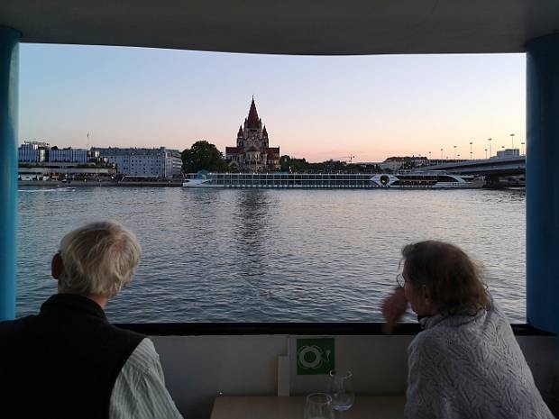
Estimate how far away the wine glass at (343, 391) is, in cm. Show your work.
Edges: (339, 372), (343, 411)
Real size ≈ 8.1 cm
Size in the image = √((343 − 339)² + (411 − 372)²) = 39 px
Focal length ≈ 460 px
Distance = focal length × real size ÷ size in the image = 460 × 8.1 ÷ 39 = 95.5 cm
